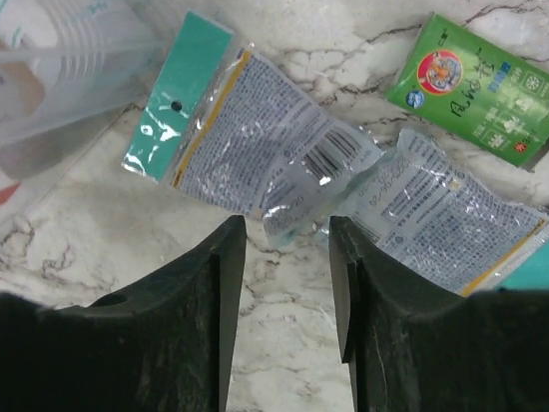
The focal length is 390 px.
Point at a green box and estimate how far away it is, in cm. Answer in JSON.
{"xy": [459, 82], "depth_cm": 13.5}
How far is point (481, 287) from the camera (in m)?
0.169
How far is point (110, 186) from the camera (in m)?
0.206
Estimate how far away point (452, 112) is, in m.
0.139
